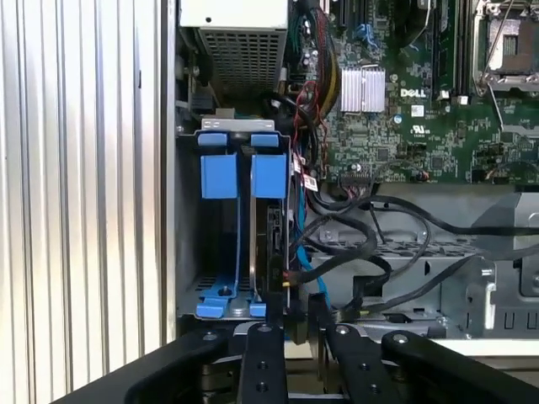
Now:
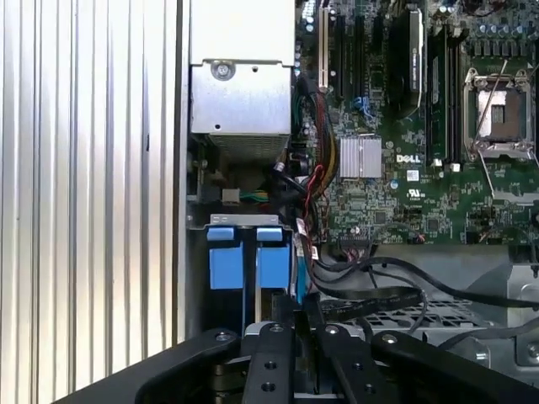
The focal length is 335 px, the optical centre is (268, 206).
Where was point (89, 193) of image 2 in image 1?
[80, 129]
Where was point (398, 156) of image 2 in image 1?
[403, 91]
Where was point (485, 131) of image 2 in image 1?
[495, 64]
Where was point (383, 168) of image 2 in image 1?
[387, 103]
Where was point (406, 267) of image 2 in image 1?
[408, 207]
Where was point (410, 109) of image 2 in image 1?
[416, 32]
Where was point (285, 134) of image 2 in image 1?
[281, 29]
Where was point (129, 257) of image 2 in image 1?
[122, 195]
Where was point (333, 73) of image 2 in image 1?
[335, 0]
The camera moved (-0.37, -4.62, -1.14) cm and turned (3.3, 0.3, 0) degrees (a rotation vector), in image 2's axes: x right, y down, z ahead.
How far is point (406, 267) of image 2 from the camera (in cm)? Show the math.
Same point in image 1: (408, 207)
Lens distortion: small
Corrected for the turn = (408, 207) rotated by (-3.3, -0.3, 0) degrees = (406, 226)
Disparity in y = 226 − 267 = -41 px
Pixels from centre = 226 − 206 = 20 px
Depth = (focal length × move down − pixels from centre × move ahead) ÷ disparity = (335 × (-4.62) − 20 × (-1.14)) ÷ (-41) = (-1547.7 − (-22.8)) ÷ (-41) = -1524.9 ÷ (-41) = 37.2 cm
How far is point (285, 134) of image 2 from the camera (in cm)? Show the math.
Same point in image 1: (281, 29)
Lens distortion: small
Corrected for the turn = (281, 29) rotated by (-3.3, -0.3, 0) degrees = (279, 53)
Disparity in y = 53 − 134 = -81 px
Pixels from centre = 53 − 206 = -153 px
Depth = (focal length × move down − pixels from centre × move ahead) ÷ disparity = (335 × (-4.62) − (-153) × (-1.14)) ÷ (-81) = (-1547.7 − 174.42) ÷ (-81) = -1722.12 ÷ (-81) = 21.3 cm
